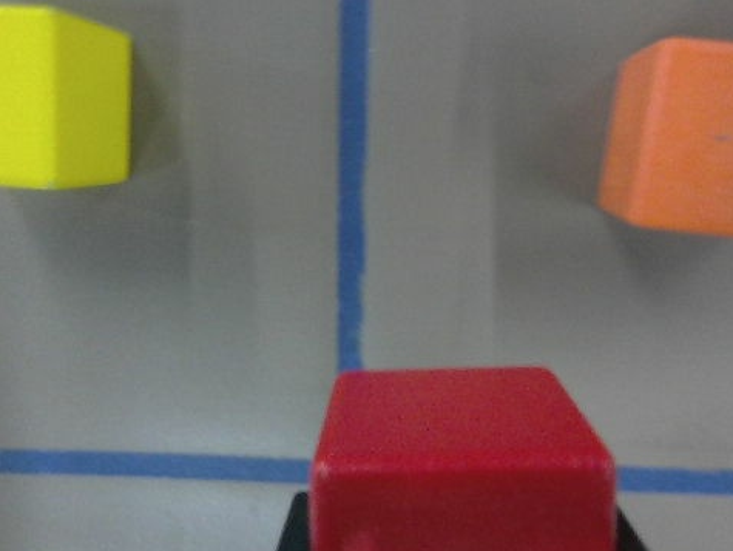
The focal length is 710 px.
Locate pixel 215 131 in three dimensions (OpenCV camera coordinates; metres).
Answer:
(-0.051, -0.049, 0.245)

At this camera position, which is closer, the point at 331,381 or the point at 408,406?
the point at 408,406

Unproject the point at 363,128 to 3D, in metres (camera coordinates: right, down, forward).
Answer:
(-0.001, -0.049, 0.239)

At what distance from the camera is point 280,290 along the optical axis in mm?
253

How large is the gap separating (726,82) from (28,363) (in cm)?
25.0

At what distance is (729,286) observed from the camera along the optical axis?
0.232 m

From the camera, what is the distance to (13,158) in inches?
8.07

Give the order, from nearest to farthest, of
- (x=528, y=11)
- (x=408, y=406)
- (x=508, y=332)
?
(x=408, y=406)
(x=528, y=11)
(x=508, y=332)

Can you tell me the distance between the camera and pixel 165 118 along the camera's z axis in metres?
0.246

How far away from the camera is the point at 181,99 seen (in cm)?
24.5

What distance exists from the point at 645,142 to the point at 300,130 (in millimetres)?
113

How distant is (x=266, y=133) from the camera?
243 mm

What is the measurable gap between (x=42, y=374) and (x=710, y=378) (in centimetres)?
24.0

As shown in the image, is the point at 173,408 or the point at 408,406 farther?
the point at 173,408

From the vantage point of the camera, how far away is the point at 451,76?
0.232m

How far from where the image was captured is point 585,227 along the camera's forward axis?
235 mm

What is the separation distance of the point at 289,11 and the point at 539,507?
0.181 m

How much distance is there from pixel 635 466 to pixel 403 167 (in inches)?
5.22

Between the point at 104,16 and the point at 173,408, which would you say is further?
the point at 173,408

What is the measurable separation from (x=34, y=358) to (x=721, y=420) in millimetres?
247

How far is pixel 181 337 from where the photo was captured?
0.261m

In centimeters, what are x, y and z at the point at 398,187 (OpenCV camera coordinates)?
(1.1, -3.0, 24.1)

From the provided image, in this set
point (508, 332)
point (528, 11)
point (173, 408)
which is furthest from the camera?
point (173, 408)
